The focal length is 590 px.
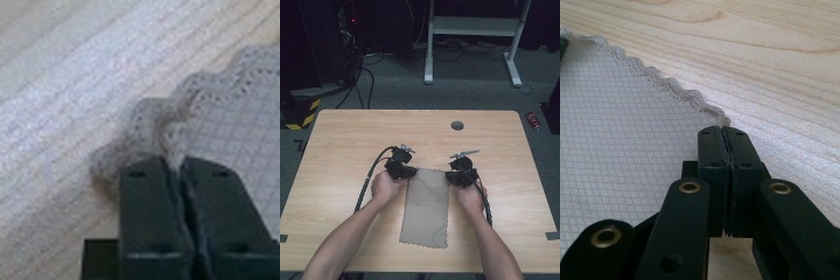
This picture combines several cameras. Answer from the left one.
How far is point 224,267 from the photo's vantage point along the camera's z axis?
0.074m

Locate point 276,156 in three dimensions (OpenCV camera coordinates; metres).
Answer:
(0.024, 0.003, 0.104)

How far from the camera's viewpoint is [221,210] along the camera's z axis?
3.35 inches

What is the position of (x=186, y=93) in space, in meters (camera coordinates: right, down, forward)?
(0.008, -0.008, 0.111)

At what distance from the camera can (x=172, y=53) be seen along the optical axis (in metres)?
0.128

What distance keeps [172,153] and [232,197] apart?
16mm

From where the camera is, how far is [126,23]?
12.8 centimetres

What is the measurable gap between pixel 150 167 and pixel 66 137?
26 mm

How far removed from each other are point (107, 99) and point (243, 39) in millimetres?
33

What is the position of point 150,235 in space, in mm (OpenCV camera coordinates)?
(1, 13, 80)

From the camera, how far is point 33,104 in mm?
118

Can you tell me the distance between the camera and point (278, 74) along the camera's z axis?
0.113 metres

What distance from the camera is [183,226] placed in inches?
3.34

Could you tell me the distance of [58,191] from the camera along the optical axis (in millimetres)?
112

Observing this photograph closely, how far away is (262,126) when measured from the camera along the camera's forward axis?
0.107 m
